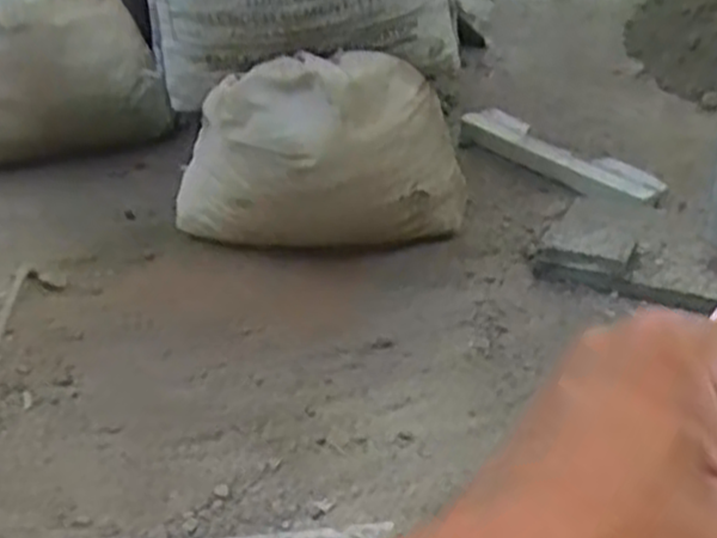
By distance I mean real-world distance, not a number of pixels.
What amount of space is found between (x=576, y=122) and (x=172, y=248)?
645 millimetres

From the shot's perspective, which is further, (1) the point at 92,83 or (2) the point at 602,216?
(1) the point at 92,83

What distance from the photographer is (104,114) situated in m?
1.319

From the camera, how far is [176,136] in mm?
1395

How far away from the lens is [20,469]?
33.75 inches

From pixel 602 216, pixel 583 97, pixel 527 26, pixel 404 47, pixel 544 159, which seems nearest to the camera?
pixel 404 47

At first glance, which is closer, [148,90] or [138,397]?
[138,397]

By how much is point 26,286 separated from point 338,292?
0.359 m

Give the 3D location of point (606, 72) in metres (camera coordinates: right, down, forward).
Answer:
(0.418, -0.331, 1.579)

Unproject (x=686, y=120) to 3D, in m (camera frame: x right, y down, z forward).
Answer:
(0.484, -0.220, 1.382)

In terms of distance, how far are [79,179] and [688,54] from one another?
0.992 metres

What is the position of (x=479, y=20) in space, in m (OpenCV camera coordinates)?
(0.235, -0.480, 1.819)

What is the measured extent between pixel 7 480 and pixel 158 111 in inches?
26.53

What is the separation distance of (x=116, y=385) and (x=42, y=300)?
0.615ft

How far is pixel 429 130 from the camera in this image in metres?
1.068

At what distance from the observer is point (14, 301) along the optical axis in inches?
41.71

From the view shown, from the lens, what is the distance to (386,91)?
99.1 cm

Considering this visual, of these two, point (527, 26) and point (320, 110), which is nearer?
point (320, 110)

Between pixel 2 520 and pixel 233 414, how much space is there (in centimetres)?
22.5

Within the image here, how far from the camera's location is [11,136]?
4.094ft

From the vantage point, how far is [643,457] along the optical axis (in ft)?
0.677

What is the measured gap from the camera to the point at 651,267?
102.0 centimetres

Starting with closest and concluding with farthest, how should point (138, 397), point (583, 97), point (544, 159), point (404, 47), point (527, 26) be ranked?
point (138, 397)
point (404, 47)
point (544, 159)
point (583, 97)
point (527, 26)
